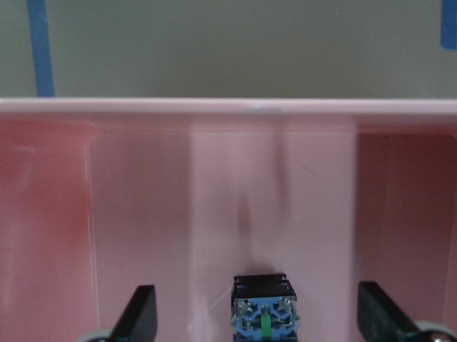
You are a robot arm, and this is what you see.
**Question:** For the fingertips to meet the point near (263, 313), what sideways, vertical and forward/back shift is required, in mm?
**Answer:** Right: 6mm, then down: 18mm, then forward: 12mm.

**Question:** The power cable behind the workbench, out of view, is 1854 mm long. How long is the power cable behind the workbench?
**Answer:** The power cable is 1854 mm long.

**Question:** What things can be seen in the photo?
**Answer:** Pink bin, dark gripper fingers, small black and blue part with a green piece, blue tape

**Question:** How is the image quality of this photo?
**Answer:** The photo is rather dim and a little soft.

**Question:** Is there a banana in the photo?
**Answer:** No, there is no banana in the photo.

